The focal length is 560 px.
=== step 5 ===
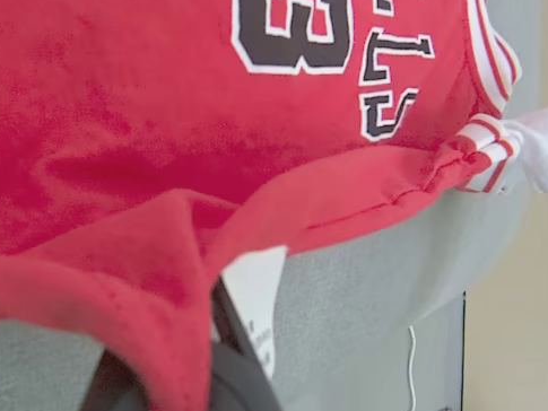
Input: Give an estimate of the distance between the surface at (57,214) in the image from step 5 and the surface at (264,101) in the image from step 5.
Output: 0.08 meters.
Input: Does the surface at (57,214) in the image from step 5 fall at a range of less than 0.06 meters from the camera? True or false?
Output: False.
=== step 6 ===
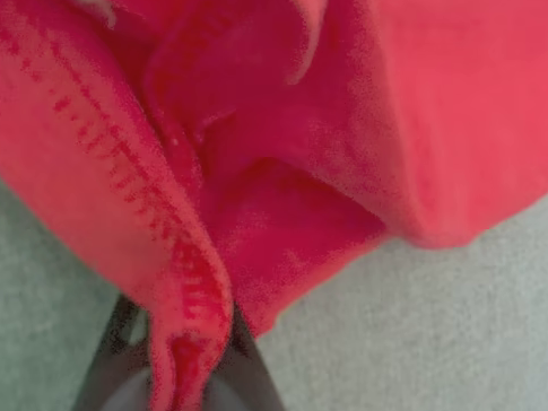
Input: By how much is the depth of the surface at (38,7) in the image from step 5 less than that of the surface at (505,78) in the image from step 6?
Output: 0.05 meters.
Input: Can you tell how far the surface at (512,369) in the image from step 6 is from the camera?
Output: 0.20 meters.
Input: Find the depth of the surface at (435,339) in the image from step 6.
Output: 0.17 meters.
